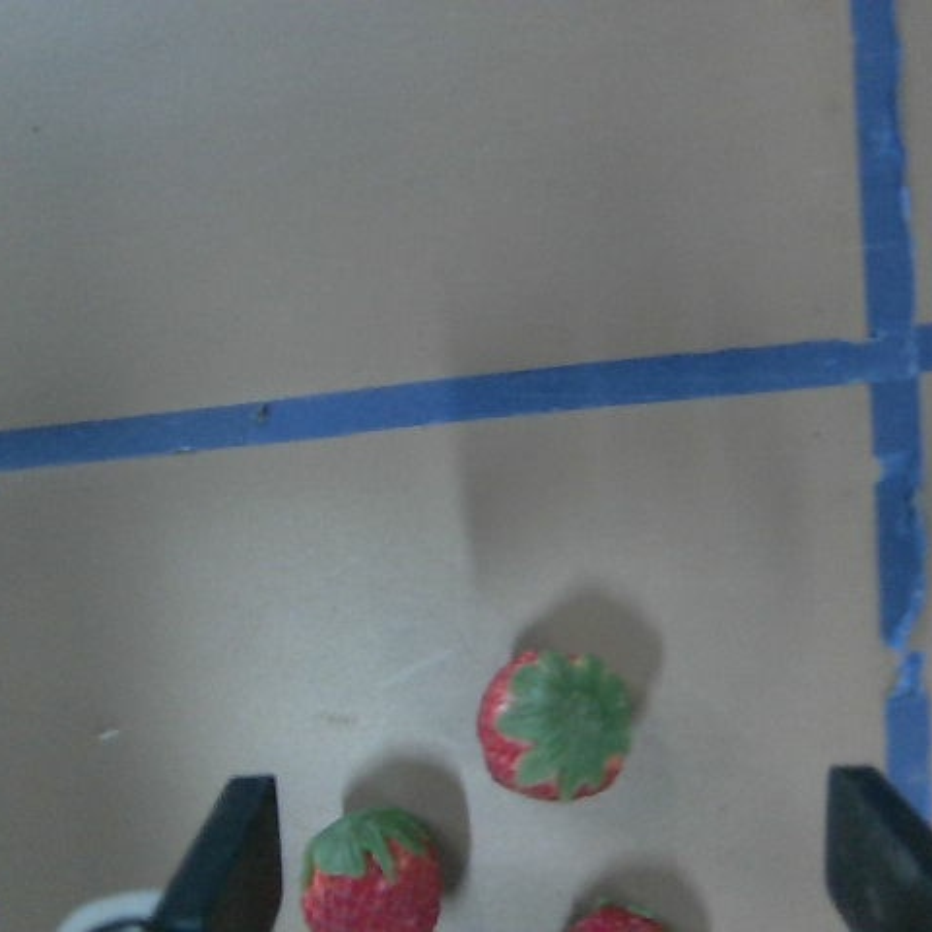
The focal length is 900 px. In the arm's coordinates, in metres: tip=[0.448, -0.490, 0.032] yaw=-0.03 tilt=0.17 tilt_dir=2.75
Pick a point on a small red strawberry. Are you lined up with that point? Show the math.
Small red strawberry: at (556, 709)
Spot straight below the gripper: (555, 755)
Offset right in the image ~ 0.000 m
Offset up in the image ~ 0.009 m
Image right, in the arm's axes = (cos(yaw), sin(yaw)) = (cos(-0.03), sin(-0.03)) = (1.000, -0.030)
Image up, in the arm's axes = (-sin(yaw), cos(yaw)) = (0.030, 1.000)
Move = offset right * image right + offset up * image up = 0.000 * (1.000, -0.030) + 0.009 * (0.030, 1.000) = (0.000, 0.009) m
New position = tip + move = (0.448, -0.490) + (0.000, 0.009) = (0.448, -0.481) m
Length of the move = sqrt(0.000**2 + 0.009**2) = 0.009 m
Lined up (within 0.02 m)? 0.009 < 0.02, so yes
